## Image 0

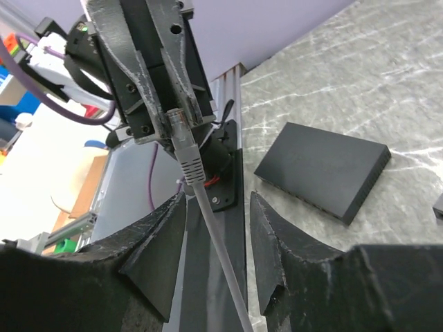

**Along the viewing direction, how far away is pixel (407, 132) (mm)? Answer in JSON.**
{"answer_mm": 326}

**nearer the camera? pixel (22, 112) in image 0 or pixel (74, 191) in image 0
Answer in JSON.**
{"answer": "pixel (74, 191) in image 0"}

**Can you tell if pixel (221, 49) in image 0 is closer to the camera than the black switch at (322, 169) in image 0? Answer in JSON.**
{"answer": false}

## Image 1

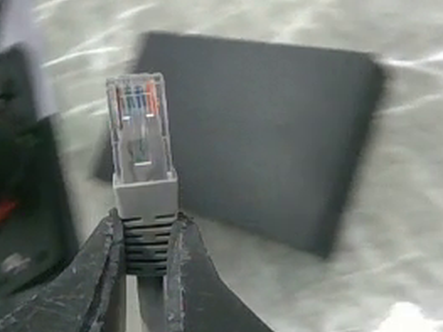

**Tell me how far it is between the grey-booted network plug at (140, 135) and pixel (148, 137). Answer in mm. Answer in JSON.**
{"answer_mm": 2}

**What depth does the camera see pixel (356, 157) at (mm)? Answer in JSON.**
{"answer_mm": 326}

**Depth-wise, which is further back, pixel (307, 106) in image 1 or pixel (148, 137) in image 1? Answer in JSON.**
{"answer": "pixel (307, 106) in image 1"}

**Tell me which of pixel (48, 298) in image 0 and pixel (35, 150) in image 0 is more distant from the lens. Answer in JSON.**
{"answer": "pixel (35, 150) in image 0"}

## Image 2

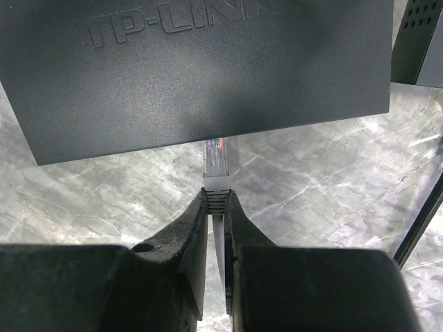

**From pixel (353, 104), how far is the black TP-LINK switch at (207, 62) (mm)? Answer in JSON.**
{"answer_mm": 61}

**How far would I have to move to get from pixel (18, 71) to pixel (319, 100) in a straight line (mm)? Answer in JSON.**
{"answer_mm": 124}

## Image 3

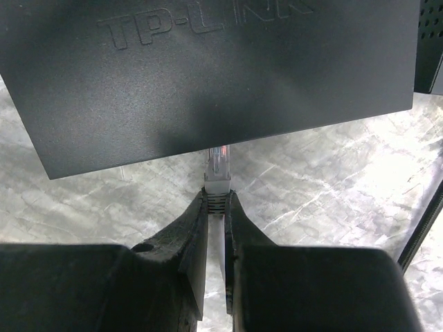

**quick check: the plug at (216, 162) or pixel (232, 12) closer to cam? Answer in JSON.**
{"answer": "pixel (232, 12)"}

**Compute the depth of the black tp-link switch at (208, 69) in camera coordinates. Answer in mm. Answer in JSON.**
{"answer_mm": 103}

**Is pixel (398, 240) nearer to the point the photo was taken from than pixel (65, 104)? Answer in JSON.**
{"answer": false}

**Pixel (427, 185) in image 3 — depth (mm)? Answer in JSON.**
{"answer_mm": 159}

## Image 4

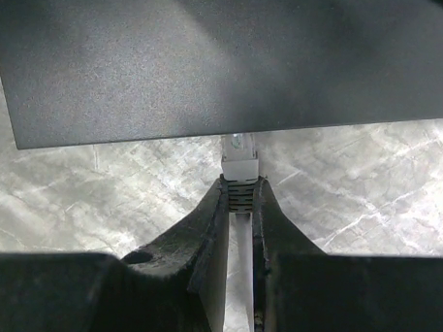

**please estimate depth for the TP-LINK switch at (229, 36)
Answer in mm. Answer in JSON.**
{"answer_mm": 116}

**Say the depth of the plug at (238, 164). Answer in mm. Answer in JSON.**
{"answer_mm": 142}

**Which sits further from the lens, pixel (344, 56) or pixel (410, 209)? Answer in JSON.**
{"answer": "pixel (410, 209)"}

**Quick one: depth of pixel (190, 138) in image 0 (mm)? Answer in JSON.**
{"answer_mm": 151}

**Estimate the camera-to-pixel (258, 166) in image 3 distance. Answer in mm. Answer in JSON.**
{"answer_mm": 147}

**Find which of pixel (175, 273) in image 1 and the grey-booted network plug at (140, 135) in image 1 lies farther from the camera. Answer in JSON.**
{"answer": "grey-booted network plug at (140, 135) in image 1"}

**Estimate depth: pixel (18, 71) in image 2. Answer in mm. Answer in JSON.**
{"answer_mm": 111}

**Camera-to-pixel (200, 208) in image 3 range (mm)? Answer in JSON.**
{"answer_mm": 115}

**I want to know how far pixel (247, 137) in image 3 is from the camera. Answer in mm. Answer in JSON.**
{"answer_mm": 114}

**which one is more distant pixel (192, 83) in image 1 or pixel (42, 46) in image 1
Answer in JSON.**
{"answer": "pixel (42, 46) in image 1"}

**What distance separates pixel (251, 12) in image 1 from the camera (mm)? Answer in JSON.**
{"answer_mm": 403}

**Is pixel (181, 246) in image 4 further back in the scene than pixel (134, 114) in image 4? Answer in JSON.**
{"answer": false}

